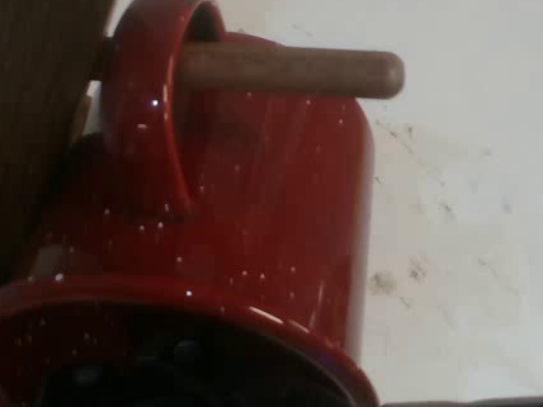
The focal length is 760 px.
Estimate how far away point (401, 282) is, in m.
0.329
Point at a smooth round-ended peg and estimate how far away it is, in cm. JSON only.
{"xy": [291, 75], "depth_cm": 14.8}
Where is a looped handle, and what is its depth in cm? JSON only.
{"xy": [145, 90], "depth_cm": 14.7}
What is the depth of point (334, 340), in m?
0.160
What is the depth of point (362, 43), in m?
0.398
